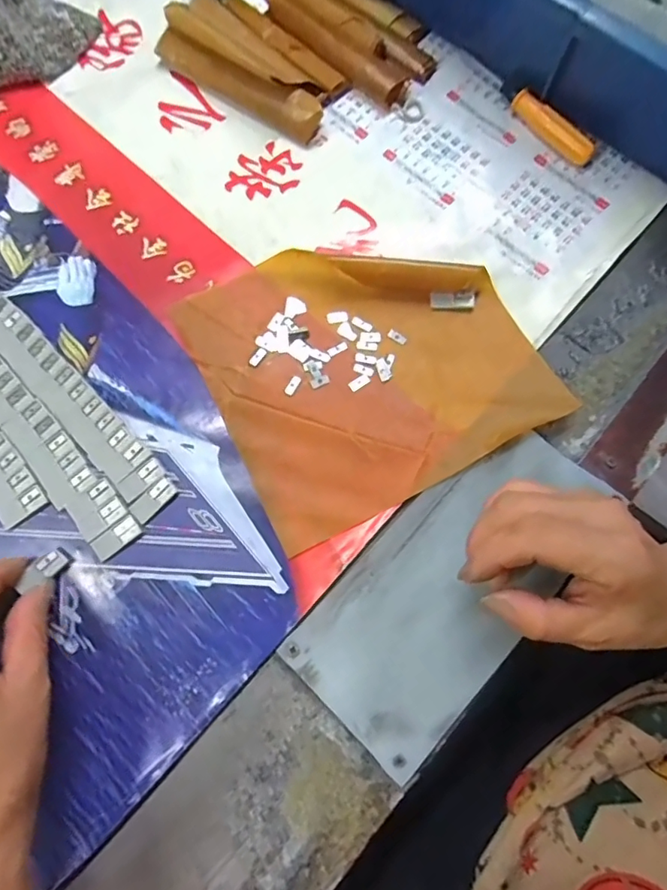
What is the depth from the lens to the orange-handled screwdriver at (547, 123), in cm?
36.5
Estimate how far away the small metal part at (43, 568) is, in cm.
29.2
